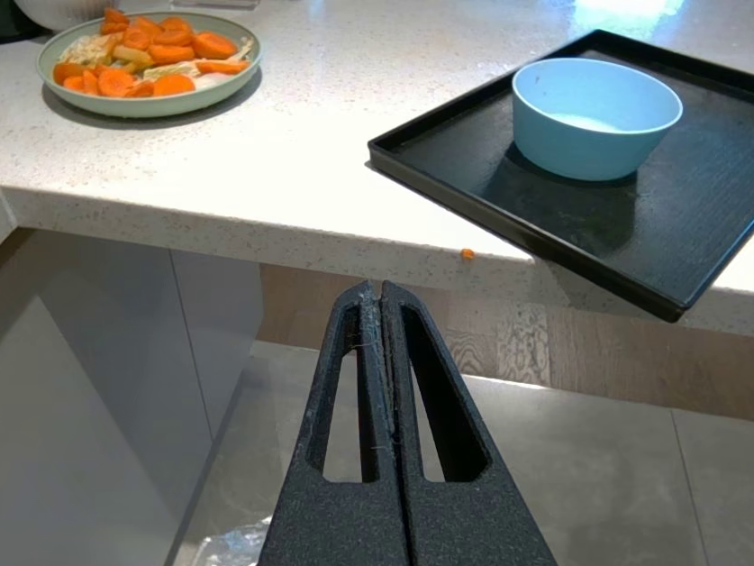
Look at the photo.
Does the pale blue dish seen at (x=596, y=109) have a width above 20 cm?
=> Nope.
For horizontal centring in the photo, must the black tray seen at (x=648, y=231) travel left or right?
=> Left.
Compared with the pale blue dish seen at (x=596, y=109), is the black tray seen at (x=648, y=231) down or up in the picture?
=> Down.
